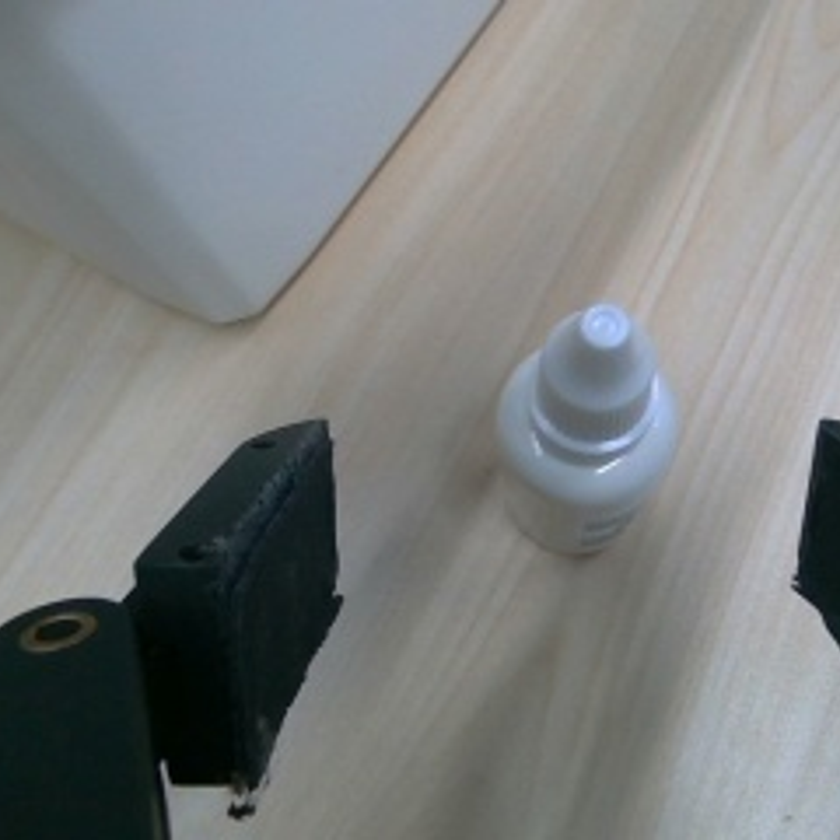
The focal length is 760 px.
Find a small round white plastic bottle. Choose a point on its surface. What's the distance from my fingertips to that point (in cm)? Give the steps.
Where the fingertips would meet: pixel (568, 470), depth: about 11.4 cm
Small round white plastic bottle: pixel (589, 414), depth: about 11.3 cm
Ahead = object depth - fingertip depth = 11.3 - 11.4 = -0.1 cm
Right of the fingertips: about 0.3 cm
Down from the fingertips: about -0.8 cm
Distance = sqrt(ahead^2 + right^2 + down^2) = sqrt((-0.1)^2 + 0.3^2 + (-0.8)^2) = 0.9 cm
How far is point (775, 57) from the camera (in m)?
0.216
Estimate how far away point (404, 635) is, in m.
0.169
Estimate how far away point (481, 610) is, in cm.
17.0
